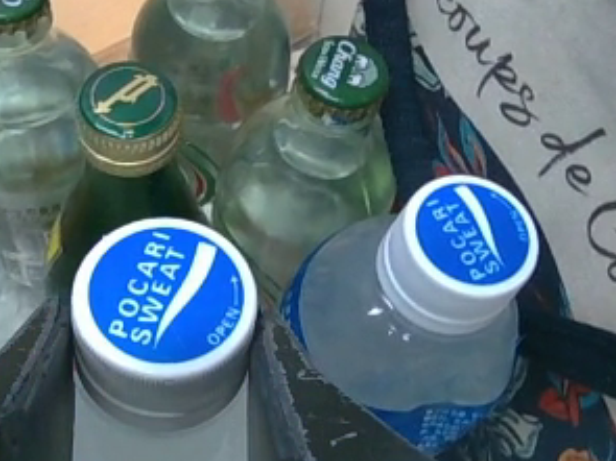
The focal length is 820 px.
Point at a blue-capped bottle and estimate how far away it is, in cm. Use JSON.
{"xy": [399, 305], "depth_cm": 18.5}
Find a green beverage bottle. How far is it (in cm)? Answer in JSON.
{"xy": [9, 86], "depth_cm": 26.9}
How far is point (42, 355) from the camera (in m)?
0.12
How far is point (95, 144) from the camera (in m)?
0.21
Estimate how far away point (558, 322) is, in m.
0.21
